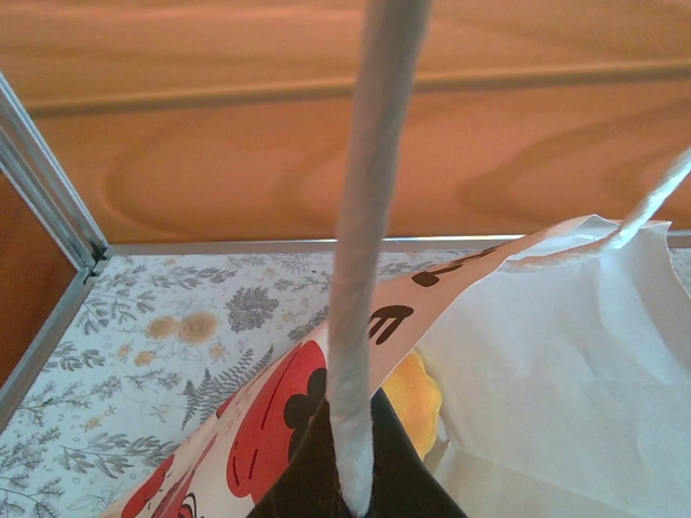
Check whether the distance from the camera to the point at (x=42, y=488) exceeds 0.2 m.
yes

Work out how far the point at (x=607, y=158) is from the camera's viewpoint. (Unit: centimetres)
I'd estimate 46.2 cm.

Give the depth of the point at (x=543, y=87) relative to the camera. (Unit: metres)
Close to 0.414 m.

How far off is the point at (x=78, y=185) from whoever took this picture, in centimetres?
I'd estimate 52.0 cm.

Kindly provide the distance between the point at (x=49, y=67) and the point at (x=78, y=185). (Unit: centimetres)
It's about 14.8 cm.

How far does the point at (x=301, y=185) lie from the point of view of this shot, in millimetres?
The depth is 506 mm.

